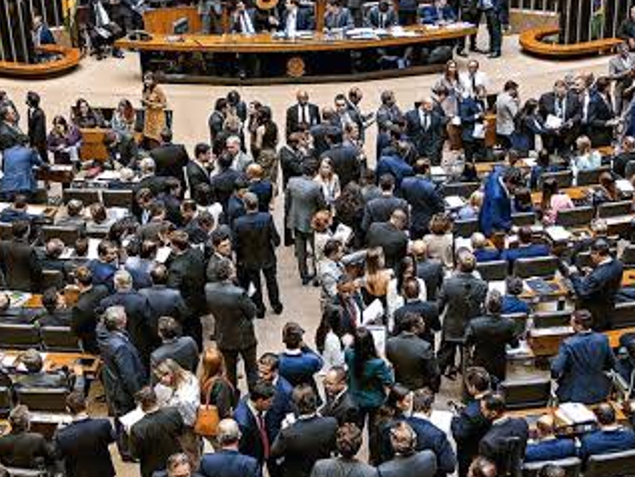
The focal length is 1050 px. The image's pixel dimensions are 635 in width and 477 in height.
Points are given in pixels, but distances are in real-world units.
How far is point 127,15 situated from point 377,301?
11244mm

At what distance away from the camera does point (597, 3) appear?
1823 centimetres

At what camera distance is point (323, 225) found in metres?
9.40

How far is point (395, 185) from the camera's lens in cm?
1090

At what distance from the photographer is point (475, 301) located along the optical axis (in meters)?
8.61

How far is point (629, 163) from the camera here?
11751mm

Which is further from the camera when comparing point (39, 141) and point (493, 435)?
point (39, 141)

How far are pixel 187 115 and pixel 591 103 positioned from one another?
611cm

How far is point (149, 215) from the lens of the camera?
990cm

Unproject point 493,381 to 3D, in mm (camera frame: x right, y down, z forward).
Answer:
(1375, 1118, 8212)

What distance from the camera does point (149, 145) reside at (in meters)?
12.9

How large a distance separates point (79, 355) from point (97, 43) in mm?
10853

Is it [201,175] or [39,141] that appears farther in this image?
[39,141]

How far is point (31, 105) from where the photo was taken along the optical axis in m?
13.0

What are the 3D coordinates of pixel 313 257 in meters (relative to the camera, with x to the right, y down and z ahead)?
(-0.04, 0.20, 11.10)

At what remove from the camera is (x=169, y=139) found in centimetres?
1274

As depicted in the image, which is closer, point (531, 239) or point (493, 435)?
point (493, 435)

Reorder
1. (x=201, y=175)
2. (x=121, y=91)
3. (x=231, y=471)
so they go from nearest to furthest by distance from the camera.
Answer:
(x=231, y=471) → (x=201, y=175) → (x=121, y=91)

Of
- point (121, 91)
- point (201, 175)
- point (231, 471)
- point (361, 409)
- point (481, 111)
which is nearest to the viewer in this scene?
point (231, 471)

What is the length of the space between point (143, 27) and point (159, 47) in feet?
5.85

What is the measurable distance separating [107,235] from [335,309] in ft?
9.56

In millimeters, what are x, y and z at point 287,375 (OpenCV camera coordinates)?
(-209, 952, 7276)

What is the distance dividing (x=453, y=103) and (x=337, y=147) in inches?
99.1
